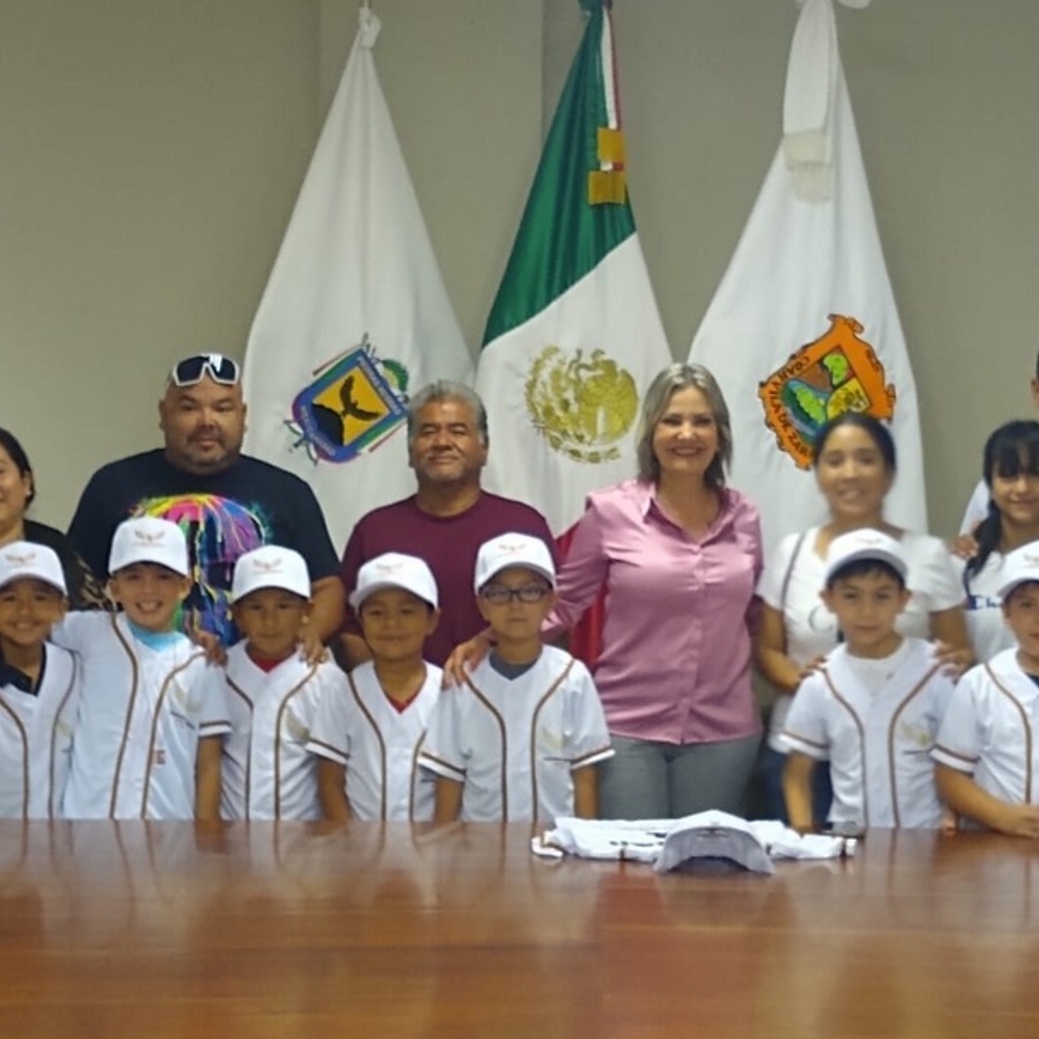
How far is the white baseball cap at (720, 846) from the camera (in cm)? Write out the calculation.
Edge pixels: (653, 864), (773, 866)
Actual size ≈ 19.5 cm
Size in the image = √((773 - 653)² + (866 - 864)²) = 120 px
Focal length ≈ 2030 px
Distance from the camera = focal length · actual size / size in the image = 2030 · 19.5 / 120 = 329.9 cm
